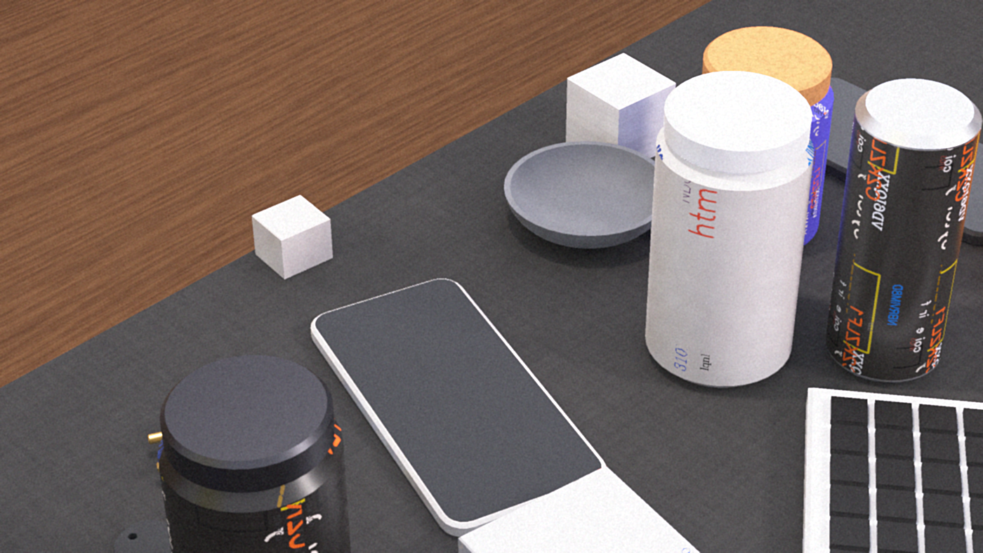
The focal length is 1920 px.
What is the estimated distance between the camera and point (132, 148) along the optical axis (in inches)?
100.02

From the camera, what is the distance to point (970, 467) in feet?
2.63

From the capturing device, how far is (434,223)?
3.200ft

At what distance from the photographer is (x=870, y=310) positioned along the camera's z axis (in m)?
0.85

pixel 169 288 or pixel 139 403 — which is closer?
pixel 139 403

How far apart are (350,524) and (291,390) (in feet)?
0.43

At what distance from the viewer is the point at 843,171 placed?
3.277ft

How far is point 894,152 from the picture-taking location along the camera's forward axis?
797 mm

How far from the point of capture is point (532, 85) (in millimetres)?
2662

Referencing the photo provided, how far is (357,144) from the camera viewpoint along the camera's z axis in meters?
2.54

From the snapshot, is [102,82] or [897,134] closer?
[897,134]

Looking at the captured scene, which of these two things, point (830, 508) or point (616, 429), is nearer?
point (830, 508)

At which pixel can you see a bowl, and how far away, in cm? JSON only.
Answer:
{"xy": [583, 194], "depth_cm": 98.9}

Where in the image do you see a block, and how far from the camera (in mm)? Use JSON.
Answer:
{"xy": [618, 104], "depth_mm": 989}

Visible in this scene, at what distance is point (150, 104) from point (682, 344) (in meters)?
1.88

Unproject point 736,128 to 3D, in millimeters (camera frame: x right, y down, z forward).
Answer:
(102, -62, 800)

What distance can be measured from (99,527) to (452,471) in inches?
5.89

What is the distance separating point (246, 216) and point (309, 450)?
1.77 meters

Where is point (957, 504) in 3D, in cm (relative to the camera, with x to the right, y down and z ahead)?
(19.1, 9.4, 78.6)
